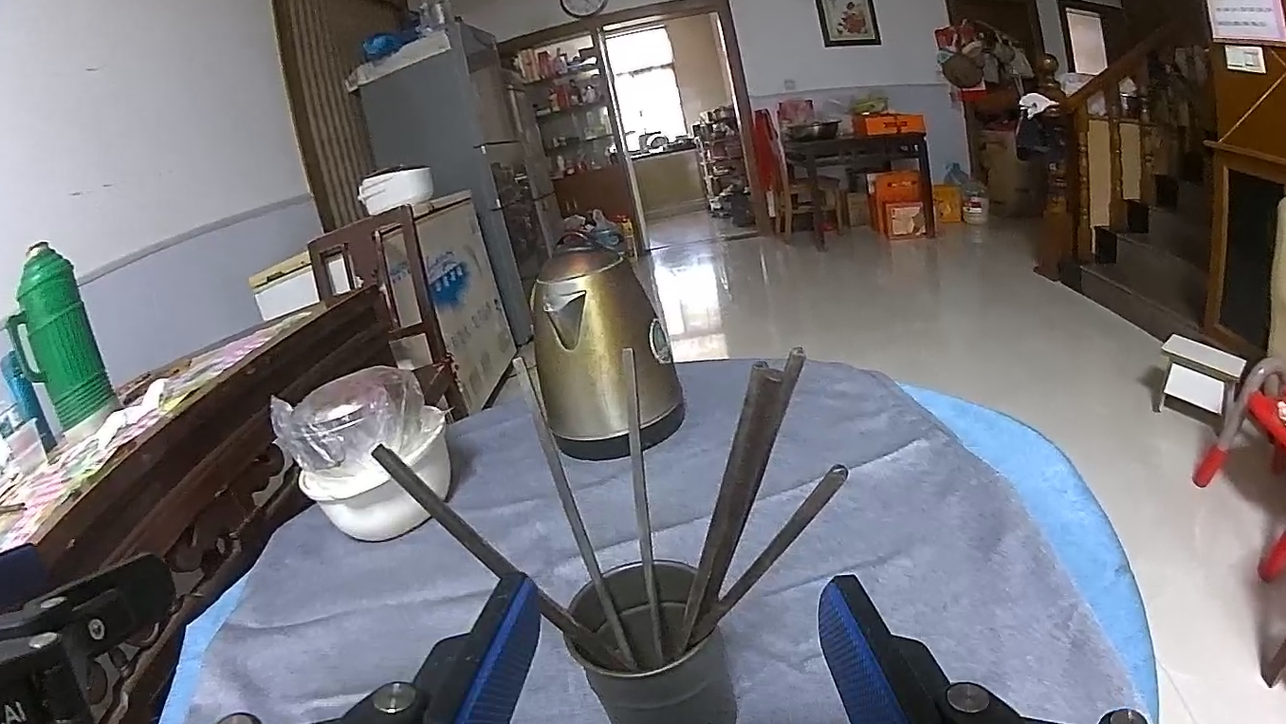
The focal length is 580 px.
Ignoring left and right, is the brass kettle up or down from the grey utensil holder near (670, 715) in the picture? up
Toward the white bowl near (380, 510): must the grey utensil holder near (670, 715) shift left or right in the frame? left
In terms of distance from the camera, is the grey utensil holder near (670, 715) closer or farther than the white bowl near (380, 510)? closer
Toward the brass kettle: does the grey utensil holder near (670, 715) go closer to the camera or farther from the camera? farther
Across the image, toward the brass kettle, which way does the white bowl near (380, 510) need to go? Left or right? right
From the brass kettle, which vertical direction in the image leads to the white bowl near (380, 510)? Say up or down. down
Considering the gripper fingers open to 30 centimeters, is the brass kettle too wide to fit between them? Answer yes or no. no
